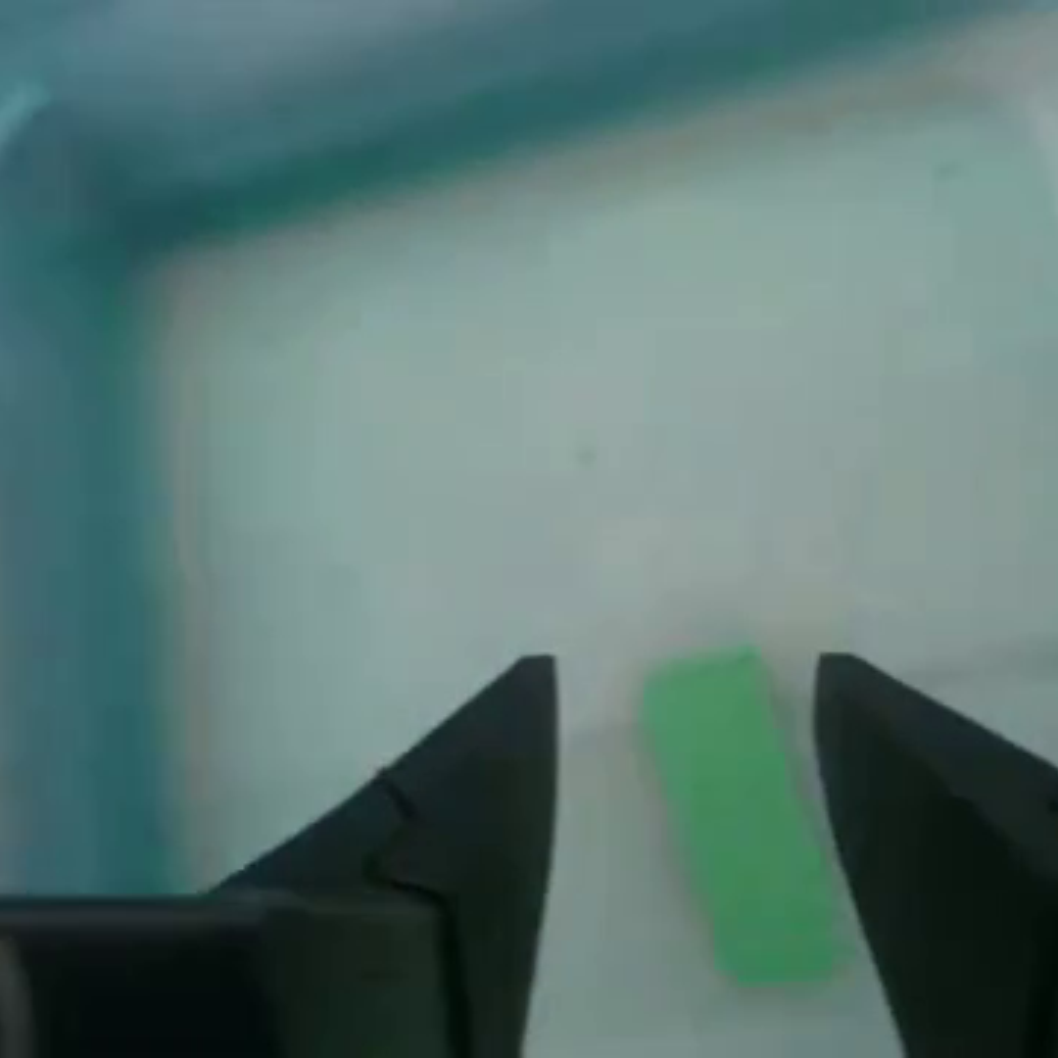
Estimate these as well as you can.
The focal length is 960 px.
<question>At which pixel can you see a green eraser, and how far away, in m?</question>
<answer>x=736, y=815, 0.15 m</answer>
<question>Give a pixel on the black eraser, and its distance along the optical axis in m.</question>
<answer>Not in frame.</answer>
